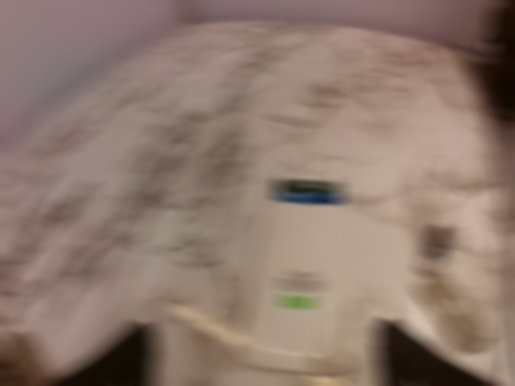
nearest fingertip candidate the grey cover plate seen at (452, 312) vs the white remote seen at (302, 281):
The white remote.
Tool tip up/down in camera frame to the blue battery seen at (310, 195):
Up.
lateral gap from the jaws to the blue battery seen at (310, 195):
Right 33 millimetres.
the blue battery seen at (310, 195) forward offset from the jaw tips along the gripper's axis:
115 millimetres.
